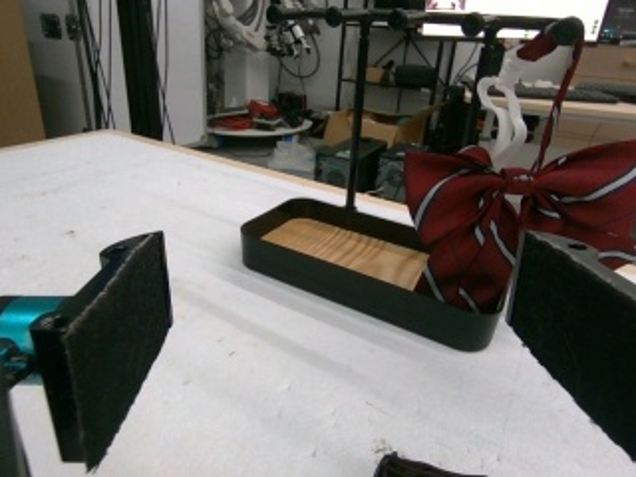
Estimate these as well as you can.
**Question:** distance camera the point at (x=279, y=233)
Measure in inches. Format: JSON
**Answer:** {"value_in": 15.1}

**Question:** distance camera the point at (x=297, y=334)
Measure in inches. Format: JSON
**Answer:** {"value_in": 10.9}

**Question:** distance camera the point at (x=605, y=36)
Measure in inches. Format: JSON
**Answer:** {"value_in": 59.5}

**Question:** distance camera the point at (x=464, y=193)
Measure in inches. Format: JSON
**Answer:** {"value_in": 10.3}

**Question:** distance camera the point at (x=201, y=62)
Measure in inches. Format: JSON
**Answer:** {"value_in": 93.2}

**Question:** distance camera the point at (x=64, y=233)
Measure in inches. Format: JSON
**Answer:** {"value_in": 14.6}

